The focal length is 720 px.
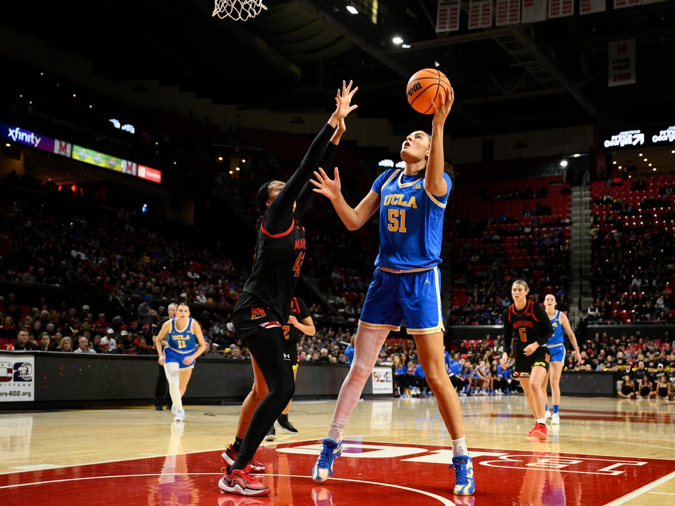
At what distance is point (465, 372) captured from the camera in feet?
90.0

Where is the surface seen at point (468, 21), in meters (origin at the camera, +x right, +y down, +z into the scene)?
(4.73, -8.35, 25.79)

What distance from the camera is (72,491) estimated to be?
460 cm

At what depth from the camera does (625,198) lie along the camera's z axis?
37.7 metres

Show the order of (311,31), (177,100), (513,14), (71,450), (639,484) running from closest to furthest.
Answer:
(639,484) → (71,450) → (513,14) → (311,31) → (177,100)

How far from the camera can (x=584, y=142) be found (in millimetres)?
41158

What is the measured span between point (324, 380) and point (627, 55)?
1869 centimetres

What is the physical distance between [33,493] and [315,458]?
2600 mm

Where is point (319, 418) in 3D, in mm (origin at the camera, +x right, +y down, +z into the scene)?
(-333, 2973, 12936)

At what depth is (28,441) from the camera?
25.9ft

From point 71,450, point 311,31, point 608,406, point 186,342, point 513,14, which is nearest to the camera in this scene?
point 71,450

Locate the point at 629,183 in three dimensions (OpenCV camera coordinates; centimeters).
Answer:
(1568, -375, 3835)

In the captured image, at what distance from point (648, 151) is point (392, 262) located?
1550 inches

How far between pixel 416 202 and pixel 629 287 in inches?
1238

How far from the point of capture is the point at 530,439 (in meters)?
8.71

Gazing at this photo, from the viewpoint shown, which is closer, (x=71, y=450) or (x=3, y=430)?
(x=71, y=450)

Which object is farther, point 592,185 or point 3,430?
point 592,185

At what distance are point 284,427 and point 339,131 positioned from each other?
525cm

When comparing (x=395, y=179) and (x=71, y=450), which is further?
(x=71, y=450)

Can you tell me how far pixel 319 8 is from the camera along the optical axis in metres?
26.8

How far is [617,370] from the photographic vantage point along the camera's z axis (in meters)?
26.5

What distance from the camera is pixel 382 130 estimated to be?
43463 millimetres

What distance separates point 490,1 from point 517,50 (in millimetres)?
5656
